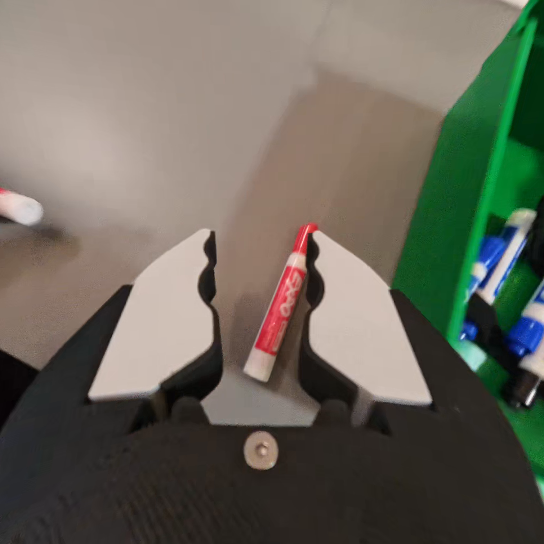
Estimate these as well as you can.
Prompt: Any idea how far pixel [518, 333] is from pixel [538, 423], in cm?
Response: 6.9 cm

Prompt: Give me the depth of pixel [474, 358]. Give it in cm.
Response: 23.3 cm

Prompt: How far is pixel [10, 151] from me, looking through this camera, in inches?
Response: 9.0 in

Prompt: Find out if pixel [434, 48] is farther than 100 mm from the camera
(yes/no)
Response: yes

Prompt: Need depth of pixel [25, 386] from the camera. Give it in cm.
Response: 22.1 cm

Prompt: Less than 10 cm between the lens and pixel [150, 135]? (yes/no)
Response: no

